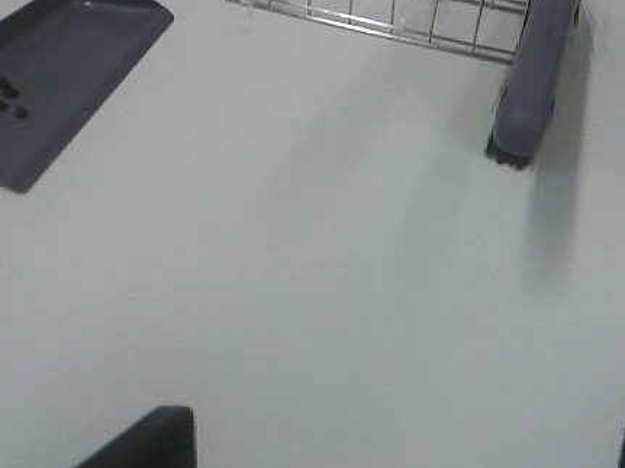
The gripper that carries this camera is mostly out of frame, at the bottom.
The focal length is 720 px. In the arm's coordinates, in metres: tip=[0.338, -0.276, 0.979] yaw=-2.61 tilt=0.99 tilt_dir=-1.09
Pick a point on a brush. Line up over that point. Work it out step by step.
Brush: at (537, 61)
Where the gripper would land: below the image
Error right in the image ≈ 0.096 m
Error up in the image ≈ 0.304 m
Image right, in the arm's axes = (cos(yaw), sin(yaw)) = (cos(-2.61), sin(-2.61)) = (-0.862, -0.507)
Image up, in the arm's axes = (-sin(yaw), cos(yaw)) = (0.507, -0.862)
Move = error right × image right + error up × image up = 0.096 × (-0.862, -0.507) + 0.304 × (0.507, -0.862) = (0.071, -0.311) m
Target = tip + move = (0.338, -0.276) + (0.071, -0.311) = (0.409, -0.587) m
Distance to move = √(0.071² + (-0.311)²) = 0.319 m
Lined up before moving (within 0.02 m)? 0.319 ≥ 0.02, so no
